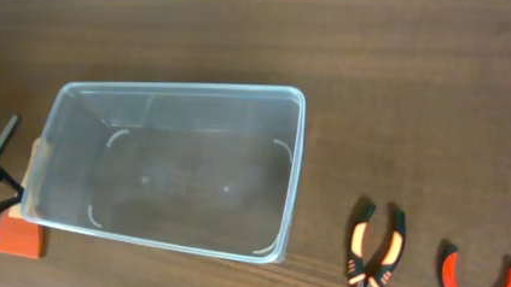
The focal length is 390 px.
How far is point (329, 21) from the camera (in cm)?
54.4
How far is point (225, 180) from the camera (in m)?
0.510
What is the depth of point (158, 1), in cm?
65.4
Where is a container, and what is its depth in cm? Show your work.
Pixel: (164, 173)
Edge pixels: (151, 245), (176, 84)
Span in the image = √((176 − 151)² + (245 − 84)²) = 163 px
True span ≈ 20.8 cm
Depth = focal length × true span ÷ span in the image = 390 × 20.8 ÷ 163 = 49.8 cm
